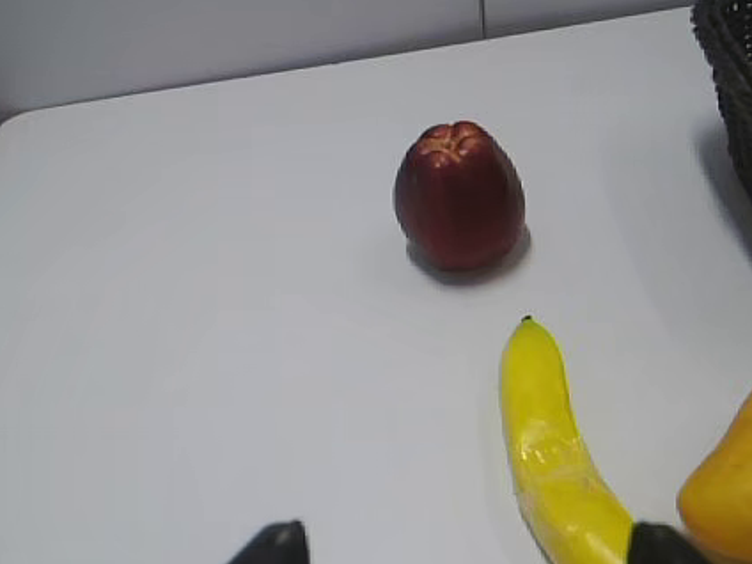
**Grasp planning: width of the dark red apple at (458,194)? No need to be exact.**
7 centimetres

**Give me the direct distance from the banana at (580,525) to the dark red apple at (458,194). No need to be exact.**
20 centimetres

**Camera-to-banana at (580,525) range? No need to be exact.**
37 centimetres

